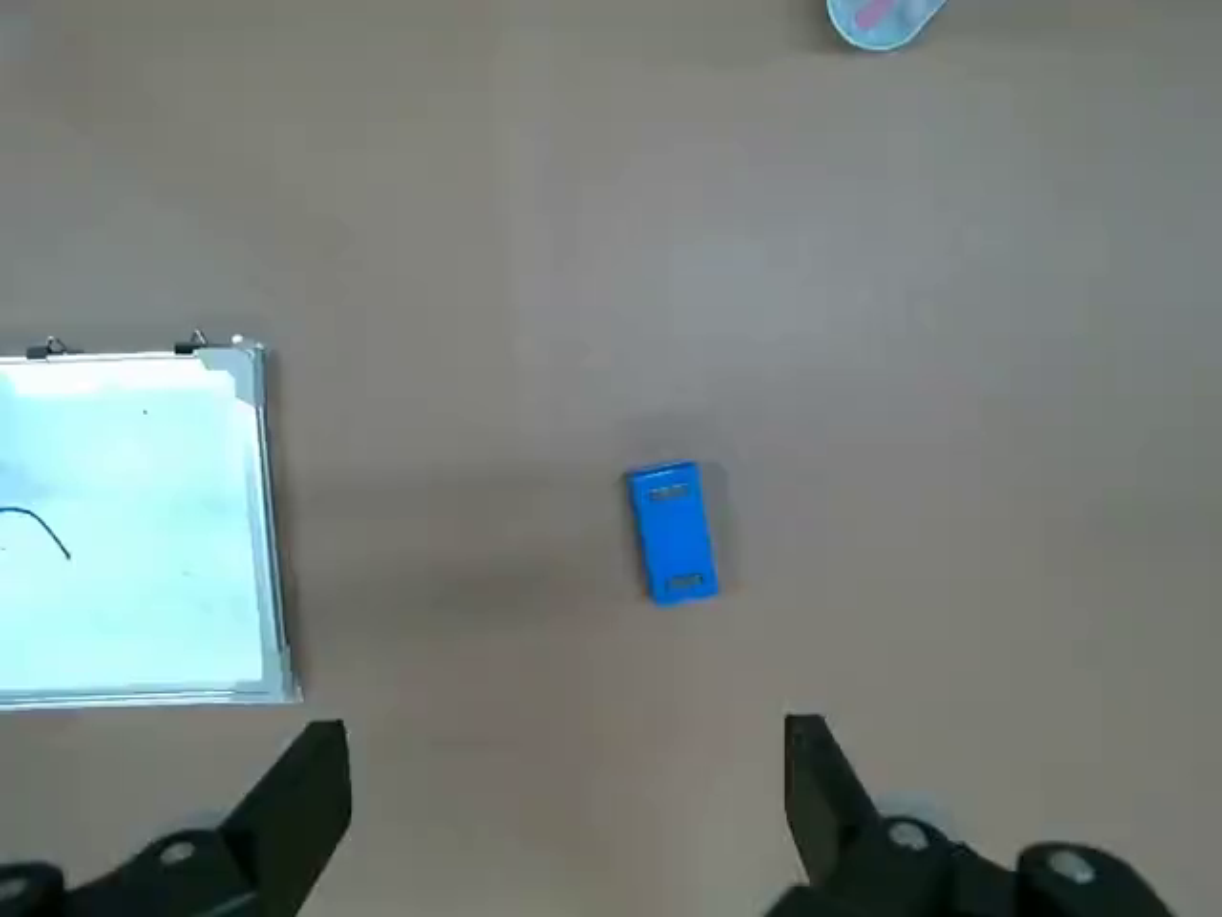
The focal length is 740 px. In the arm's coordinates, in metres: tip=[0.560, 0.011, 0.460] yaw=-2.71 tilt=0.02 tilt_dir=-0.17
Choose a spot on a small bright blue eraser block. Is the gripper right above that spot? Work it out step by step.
Small bright blue eraser block: at (669, 501)
Where the gripper would land: (612, 469)
Gap right in the picture ≈ 0.044 m
Gap up in the picture ≈ -0.021 m
Picture right, in the arm's axes = (cos(yaw), sin(yaw)) = (cos(-2.71), sin(-2.71)) = (-0.908, -0.418)
Picture up, in the arm's axes = (-sin(yaw), cos(yaw)) = (0.418, -0.908)
Move = gap right * picture right + gap up * picture up = 0.044 * (-0.908, -0.418) + (-0.021) * (0.418, -0.908) = (-0.049, 0.001) m
New position = tip + move = (0.560, 0.011) + (-0.049, 0.001) = (0.511, 0.012) m
Distance to move = sqrt((-0.049)^2 + 0.001^2) = 0.049 m
Lined up (within 0.02 m)? 0.049 >= 0.02, so no
